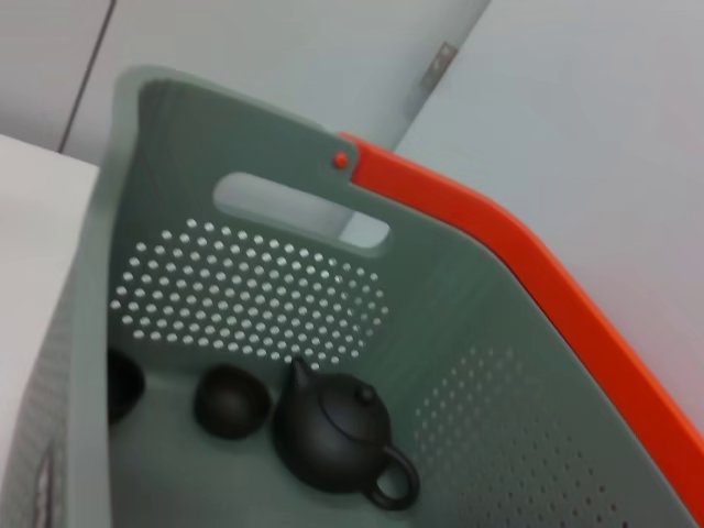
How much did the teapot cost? Can't tell from the photo.
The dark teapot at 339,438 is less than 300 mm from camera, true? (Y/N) N
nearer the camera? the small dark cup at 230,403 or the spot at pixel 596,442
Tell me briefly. Should be the spot at pixel 596,442.
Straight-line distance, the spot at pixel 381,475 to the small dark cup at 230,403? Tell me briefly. Estimated: 109 mm.
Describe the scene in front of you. I'm looking into a grey-green plastic basket with rows of small holes in its sides and an orange-red handle. Inside it are a black teapot and small dark cups. The surfaces around the basket are pale and plain.
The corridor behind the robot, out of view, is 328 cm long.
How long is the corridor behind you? The corridor behind me is 328 cm long.
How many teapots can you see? One.
